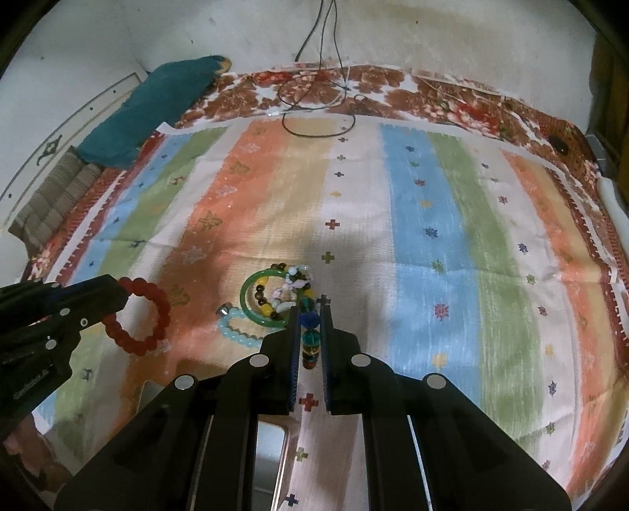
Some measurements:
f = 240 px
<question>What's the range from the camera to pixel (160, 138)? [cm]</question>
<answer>~55.9 cm.</answer>
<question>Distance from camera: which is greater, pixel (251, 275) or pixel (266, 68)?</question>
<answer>Pixel (266, 68).</answer>
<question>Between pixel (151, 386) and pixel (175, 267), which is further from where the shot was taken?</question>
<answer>Pixel (175, 267).</answer>
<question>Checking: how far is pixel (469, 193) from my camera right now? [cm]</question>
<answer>~36.1 cm.</answer>
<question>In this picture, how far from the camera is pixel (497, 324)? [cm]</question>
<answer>~23.1 cm.</answer>
